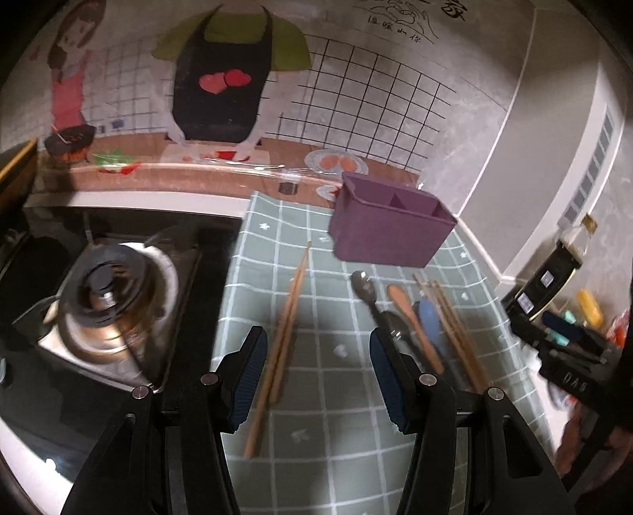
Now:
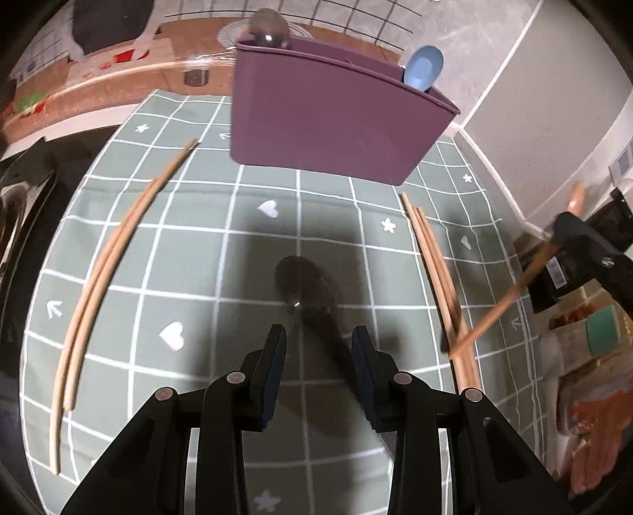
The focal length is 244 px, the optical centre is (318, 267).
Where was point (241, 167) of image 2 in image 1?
[343, 263]
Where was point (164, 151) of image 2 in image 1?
[290, 247]
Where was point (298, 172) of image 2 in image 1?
[373, 266]
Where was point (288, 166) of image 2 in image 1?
[367, 262]
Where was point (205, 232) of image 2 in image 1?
[340, 300]
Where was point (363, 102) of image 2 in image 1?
[410, 228]
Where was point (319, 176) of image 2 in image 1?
[384, 267]
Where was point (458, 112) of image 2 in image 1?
[456, 224]
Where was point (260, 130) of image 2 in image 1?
[358, 244]
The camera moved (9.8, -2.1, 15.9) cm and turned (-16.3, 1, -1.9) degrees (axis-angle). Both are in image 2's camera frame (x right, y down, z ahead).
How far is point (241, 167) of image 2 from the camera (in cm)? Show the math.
Match in image 1: (343, 263)
Lens distortion: too large to triangulate
Depth by eye ≈ 18.9 cm
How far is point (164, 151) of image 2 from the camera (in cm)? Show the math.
Match in image 1: (290, 247)
Lens distortion: too large to triangulate
Depth by eye ≈ 17.5 cm
